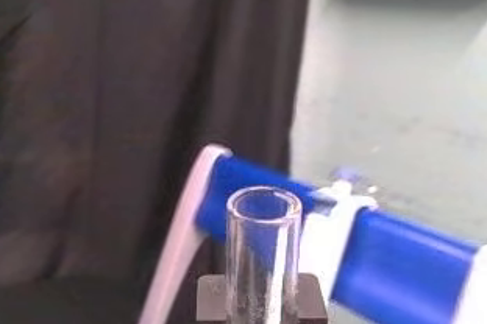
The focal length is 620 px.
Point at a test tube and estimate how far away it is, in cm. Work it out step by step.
Pixel: (255, 310)
Opposite edges: (227, 303), (295, 303)
Size in the image = 295 - 227 = 68 px
Physical size: about 1.6 cm
Distance from the camera = focal length * physical size / size in the image = 620 * 1.6 / 68 = 14.6 cm
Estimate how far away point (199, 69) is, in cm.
92.7
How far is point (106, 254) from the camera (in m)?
0.926
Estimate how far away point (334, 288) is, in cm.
42.7
